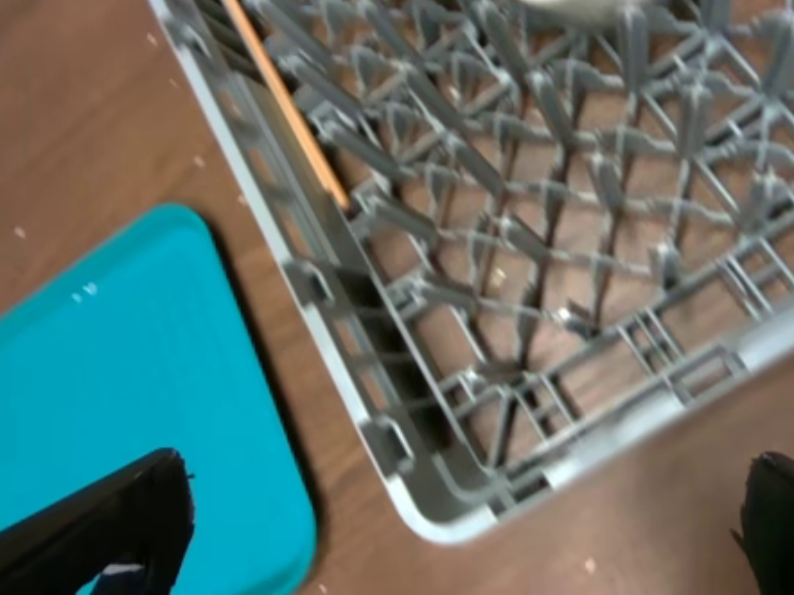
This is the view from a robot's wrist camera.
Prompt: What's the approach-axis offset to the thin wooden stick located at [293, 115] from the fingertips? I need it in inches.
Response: Looks like 13.8 inches.

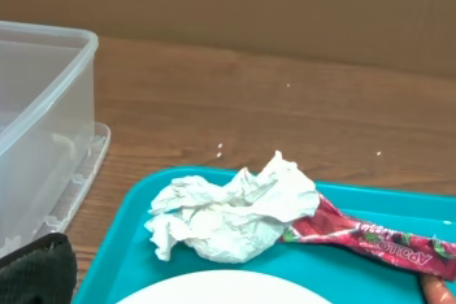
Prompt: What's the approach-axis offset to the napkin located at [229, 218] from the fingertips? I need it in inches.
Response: Looks like 5.7 inches.

